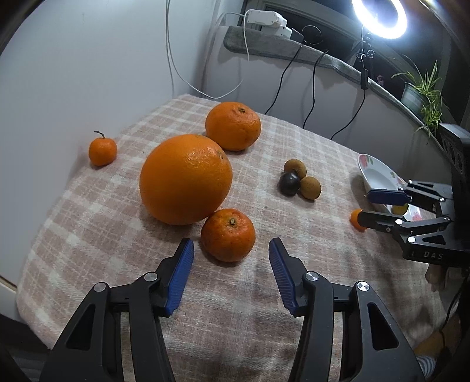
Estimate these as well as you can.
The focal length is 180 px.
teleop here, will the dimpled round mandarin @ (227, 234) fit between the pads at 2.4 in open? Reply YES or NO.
YES
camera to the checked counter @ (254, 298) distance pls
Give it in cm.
11
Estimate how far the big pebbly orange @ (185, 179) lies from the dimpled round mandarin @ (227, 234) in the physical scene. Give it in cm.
4
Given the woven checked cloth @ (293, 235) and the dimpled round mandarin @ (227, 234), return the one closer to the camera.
dimpled round mandarin
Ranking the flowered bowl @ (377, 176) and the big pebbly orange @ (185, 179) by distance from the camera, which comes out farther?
flowered bowl
